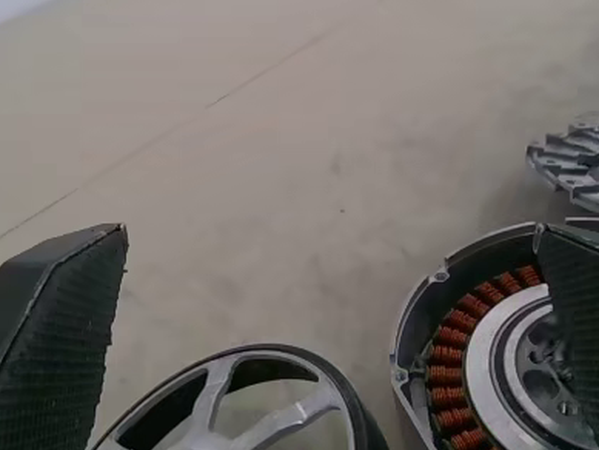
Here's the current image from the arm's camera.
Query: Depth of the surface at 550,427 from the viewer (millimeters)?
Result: 138 millimeters
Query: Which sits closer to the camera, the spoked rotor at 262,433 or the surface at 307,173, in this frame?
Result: the spoked rotor at 262,433
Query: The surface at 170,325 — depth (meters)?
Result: 0.223 meters
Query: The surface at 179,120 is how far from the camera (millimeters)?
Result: 353 millimeters
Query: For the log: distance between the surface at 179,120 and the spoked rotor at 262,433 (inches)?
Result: 9.5 inches
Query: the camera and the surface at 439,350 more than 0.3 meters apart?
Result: nope
